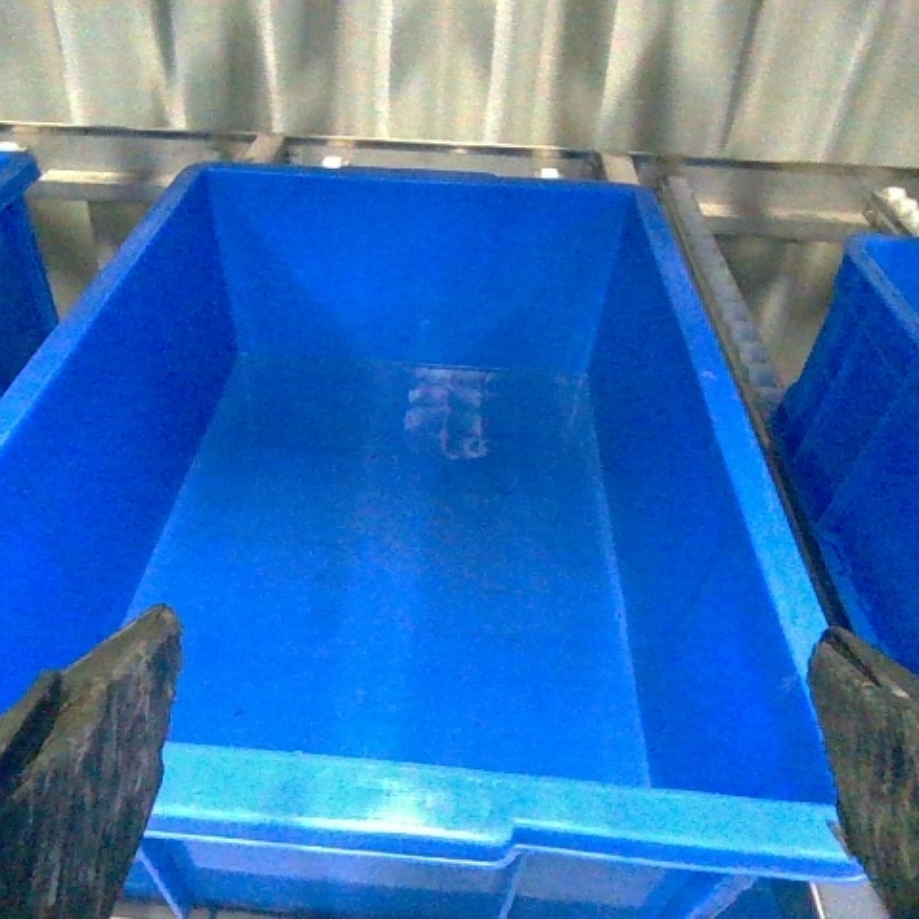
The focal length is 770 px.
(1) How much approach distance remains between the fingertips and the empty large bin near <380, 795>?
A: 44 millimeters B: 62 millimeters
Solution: B: 62 millimeters
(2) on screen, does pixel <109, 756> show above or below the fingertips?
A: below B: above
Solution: A: below
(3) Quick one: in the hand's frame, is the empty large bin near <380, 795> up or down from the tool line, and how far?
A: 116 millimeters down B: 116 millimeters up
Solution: A: 116 millimeters down
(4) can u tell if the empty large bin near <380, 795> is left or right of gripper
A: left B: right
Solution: A: left
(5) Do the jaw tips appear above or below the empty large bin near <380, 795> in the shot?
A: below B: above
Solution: B: above
